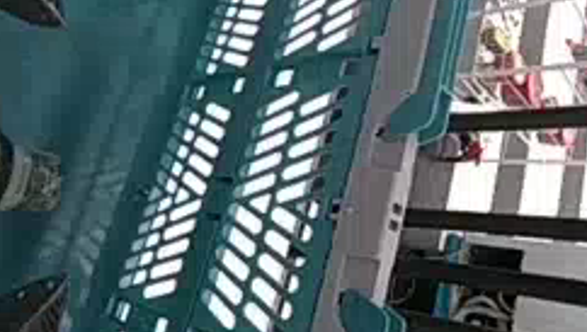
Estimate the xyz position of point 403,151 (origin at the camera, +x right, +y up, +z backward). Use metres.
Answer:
(0.053, 0.007, -0.256)

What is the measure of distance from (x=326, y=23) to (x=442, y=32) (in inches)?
3.42

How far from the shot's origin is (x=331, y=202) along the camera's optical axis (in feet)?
0.887

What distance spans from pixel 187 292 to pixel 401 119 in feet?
0.544

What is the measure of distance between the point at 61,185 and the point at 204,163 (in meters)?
0.100

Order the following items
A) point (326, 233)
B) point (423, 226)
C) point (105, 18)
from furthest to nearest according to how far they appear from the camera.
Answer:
point (423, 226) > point (105, 18) > point (326, 233)

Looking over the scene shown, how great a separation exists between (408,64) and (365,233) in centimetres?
9.0

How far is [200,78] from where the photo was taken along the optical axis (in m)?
0.409

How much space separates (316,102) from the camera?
0.314 meters

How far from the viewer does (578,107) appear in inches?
56.77

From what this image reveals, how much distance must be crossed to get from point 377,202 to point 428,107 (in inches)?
2.05

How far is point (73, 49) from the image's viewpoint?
36.2 centimetres

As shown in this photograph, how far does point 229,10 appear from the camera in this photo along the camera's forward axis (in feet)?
1.391

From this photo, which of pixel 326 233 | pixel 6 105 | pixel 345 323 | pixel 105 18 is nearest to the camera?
pixel 345 323

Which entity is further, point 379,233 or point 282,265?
point 282,265

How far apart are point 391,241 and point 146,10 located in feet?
0.904

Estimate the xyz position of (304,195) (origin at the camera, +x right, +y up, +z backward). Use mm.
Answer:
(6, -16, -289)

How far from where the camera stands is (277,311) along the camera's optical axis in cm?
27.1

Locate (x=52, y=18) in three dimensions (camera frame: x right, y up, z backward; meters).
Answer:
(-0.095, 0.058, -0.201)

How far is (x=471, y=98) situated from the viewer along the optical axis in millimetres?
1993

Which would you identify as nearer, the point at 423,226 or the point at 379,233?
the point at 379,233

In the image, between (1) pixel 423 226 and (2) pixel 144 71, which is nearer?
(2) pixel 144 71

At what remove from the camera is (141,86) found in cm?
40.0
